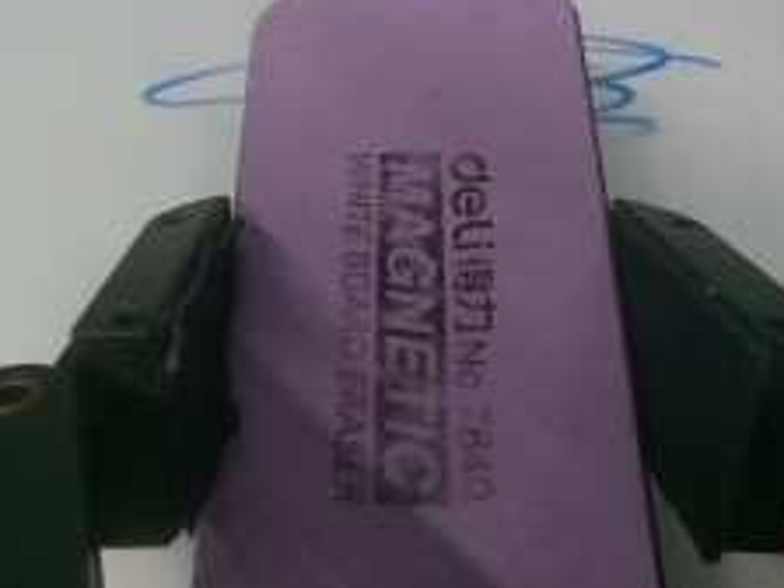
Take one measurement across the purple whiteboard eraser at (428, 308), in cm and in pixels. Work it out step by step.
Actual size: about 4.2 cm
Opposite edges: (236, 308), (617, 308)
Size in pixels = 617 - 236 = 381 px
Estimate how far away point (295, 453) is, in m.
0.08
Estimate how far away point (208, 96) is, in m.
0.15
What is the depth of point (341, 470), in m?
0.08
